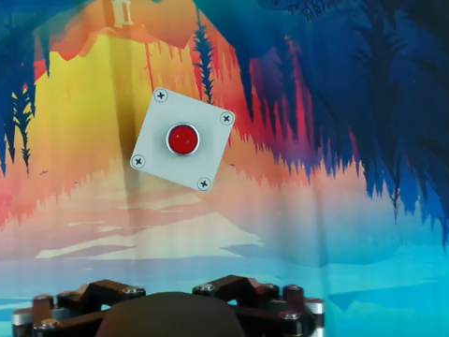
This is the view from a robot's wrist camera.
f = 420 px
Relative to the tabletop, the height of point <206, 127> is 3.1 in.
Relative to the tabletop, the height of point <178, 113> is 3.1 in.
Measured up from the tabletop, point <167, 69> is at 0.0 in.
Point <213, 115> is 3.1 in above the tabletop.
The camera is 17.3 in above the tabletop.
